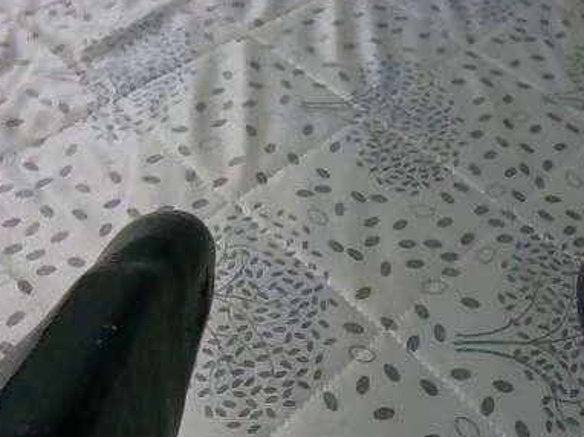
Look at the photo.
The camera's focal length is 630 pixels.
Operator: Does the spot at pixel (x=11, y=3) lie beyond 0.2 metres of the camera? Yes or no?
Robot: Yes
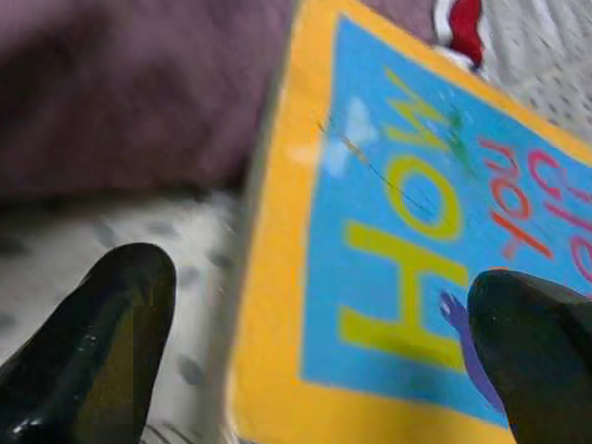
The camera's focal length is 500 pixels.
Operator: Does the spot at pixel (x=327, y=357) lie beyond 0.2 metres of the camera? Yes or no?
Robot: No
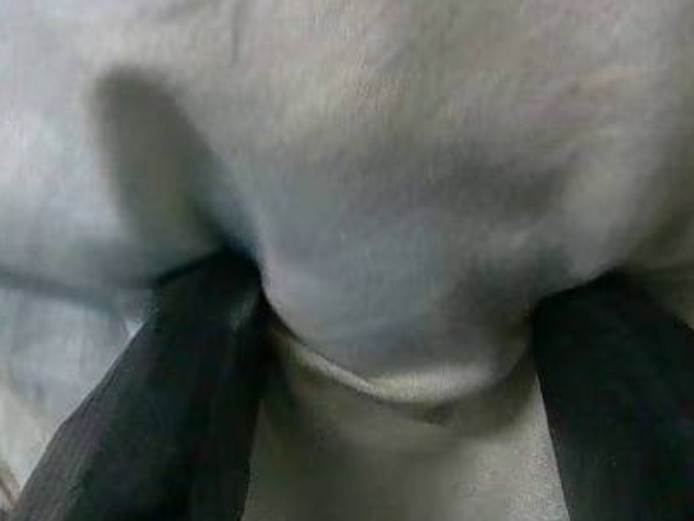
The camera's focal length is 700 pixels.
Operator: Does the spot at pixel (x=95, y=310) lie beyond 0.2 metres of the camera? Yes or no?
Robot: No
